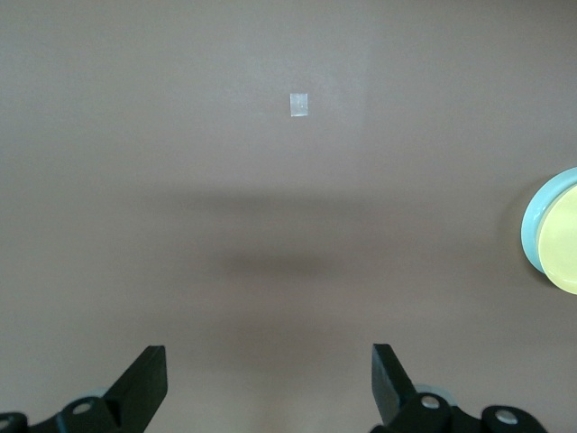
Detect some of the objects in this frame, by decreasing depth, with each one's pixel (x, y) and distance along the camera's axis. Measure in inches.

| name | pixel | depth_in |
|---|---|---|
| blue bowl | [537, 207] | 20.1 |
| clear tape piece | [298, 102] | 18.9 |

